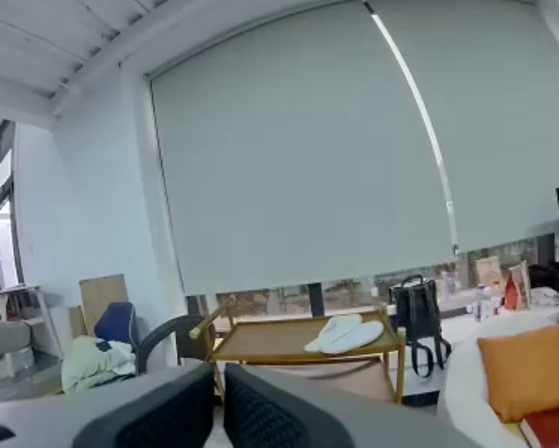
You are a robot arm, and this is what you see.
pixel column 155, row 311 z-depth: 1.28 m
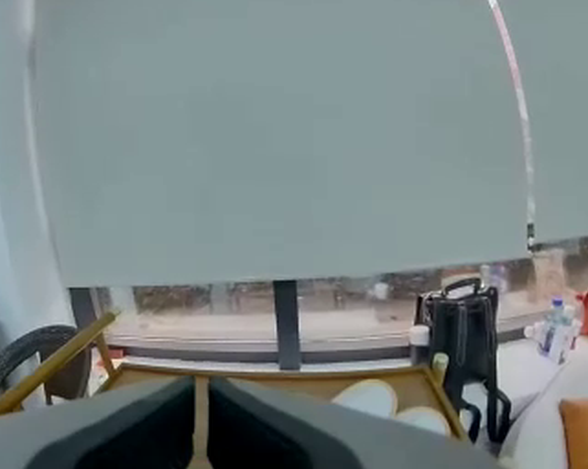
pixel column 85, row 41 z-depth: 0.71 m
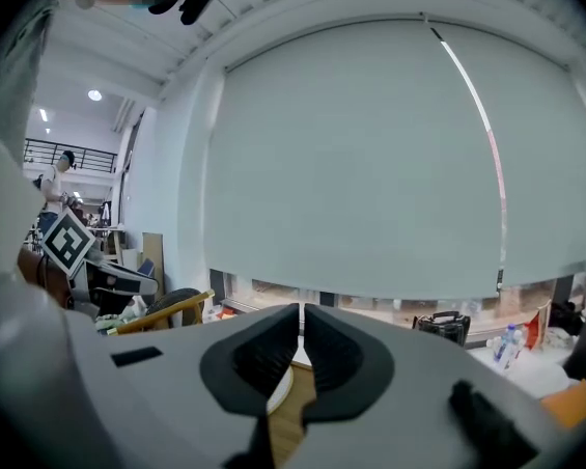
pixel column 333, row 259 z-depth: 0.69 m
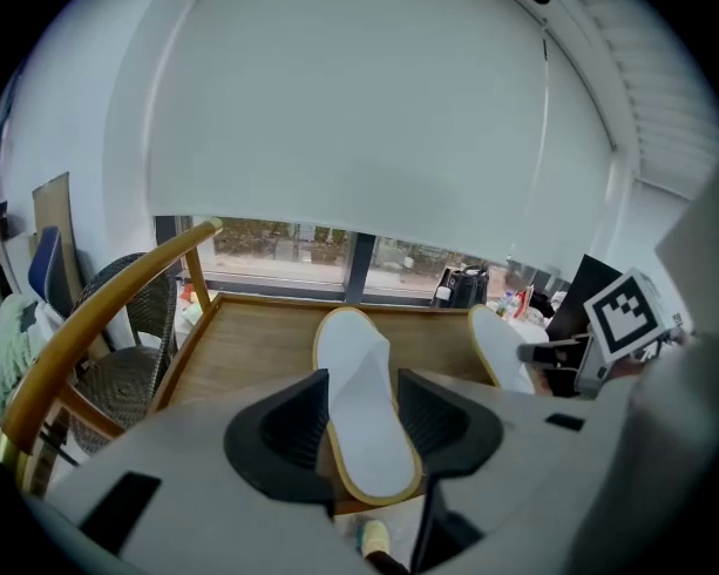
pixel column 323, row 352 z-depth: 0.22 m
